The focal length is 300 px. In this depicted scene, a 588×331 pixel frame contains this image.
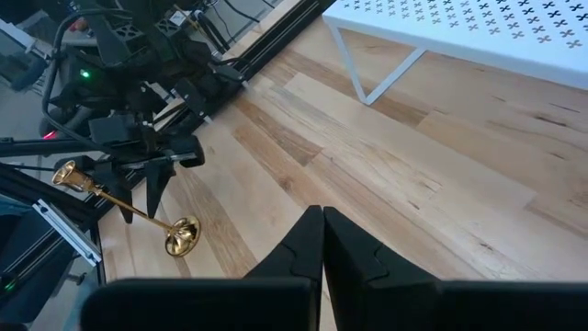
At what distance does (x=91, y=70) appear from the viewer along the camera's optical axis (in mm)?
385

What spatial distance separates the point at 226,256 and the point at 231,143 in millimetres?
217

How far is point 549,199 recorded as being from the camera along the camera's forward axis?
277mm

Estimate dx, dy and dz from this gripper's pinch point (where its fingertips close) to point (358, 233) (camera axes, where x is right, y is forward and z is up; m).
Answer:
(0.007, -0.029, 0.001)

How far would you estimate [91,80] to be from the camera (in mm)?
386

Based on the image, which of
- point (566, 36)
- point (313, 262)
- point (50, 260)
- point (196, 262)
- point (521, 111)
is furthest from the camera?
point (50, 260)

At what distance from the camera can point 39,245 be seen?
62.3cm

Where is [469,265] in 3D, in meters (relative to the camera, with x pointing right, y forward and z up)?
(0.163, 0.277, -0.091)

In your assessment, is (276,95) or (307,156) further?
(276,95)

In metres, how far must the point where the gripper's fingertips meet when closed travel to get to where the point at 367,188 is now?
0.272

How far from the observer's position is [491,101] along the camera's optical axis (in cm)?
35.7

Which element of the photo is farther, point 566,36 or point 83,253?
point 83,253

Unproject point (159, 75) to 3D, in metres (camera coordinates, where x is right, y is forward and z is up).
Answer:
(-0.216, 0.476, 0.146)

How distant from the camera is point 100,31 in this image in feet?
1.280

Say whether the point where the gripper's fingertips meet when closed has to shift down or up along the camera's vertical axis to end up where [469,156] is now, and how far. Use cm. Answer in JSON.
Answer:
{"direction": "up", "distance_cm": 3.1}

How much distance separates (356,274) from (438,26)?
0.823 feet

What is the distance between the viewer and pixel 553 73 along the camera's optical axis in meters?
0.183

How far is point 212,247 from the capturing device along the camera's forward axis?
43.1 cm

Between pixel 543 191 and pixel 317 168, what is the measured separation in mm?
249

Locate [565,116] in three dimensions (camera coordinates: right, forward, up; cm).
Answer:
(28.3, 31.0, 5.3)

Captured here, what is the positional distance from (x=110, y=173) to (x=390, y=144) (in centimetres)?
36.8

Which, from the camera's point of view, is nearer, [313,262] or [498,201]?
[313,262]

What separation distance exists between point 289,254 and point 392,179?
12.45 inches

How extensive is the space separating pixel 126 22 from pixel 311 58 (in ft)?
1.033

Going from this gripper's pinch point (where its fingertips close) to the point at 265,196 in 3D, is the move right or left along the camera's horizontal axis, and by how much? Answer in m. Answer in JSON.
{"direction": "left", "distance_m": 0.054}

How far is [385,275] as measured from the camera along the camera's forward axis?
59 mm

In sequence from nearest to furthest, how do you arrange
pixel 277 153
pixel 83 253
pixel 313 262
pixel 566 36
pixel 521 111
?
pixel 313 262, pixel 566 36, pixel 521 111, pixel 277 153, pixel 83 253
